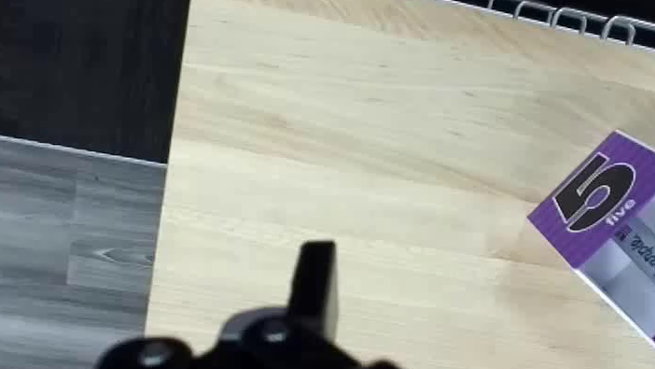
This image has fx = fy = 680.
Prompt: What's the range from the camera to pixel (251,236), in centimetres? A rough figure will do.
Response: It's roughly 43 cm from the lens.

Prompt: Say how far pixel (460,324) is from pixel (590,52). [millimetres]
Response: Straight line: 195 mm.

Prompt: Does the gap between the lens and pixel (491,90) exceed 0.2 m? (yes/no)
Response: Yes

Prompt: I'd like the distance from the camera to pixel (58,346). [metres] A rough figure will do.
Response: Somewhere near 1.41 m.

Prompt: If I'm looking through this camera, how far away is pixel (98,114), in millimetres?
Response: The depth is 1271 mm.

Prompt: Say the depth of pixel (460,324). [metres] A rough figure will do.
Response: I'd say 0.45 m.

